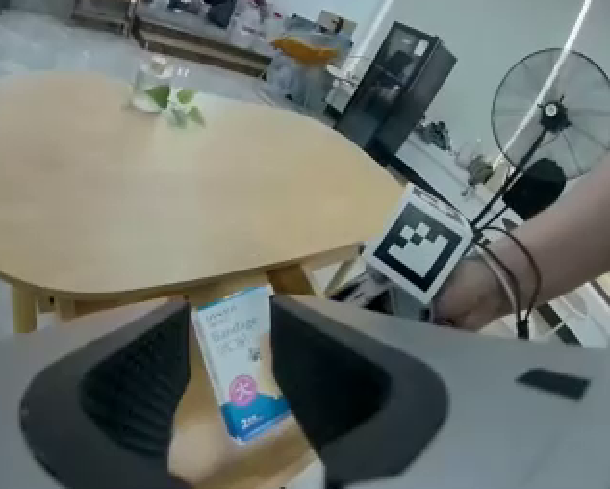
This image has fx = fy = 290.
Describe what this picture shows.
A gripper's two dark jaws are on either side of a white and blue bandage box by an open drawer in a light wooden table, with a person's arm at the right next to a black-and-white patterned marker and a large fan behind.
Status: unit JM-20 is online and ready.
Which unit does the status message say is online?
The unit that is online is JM-20.
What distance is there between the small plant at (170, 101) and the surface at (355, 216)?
0.42 m.
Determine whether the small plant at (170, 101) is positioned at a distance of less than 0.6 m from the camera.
Yes.
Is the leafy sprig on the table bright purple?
No, the leafy sprig on the table is green.
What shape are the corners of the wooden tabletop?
The corners of the wooden tabletop are rounded.
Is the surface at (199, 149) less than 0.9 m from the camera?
Yes.
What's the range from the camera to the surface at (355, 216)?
0.58 m.
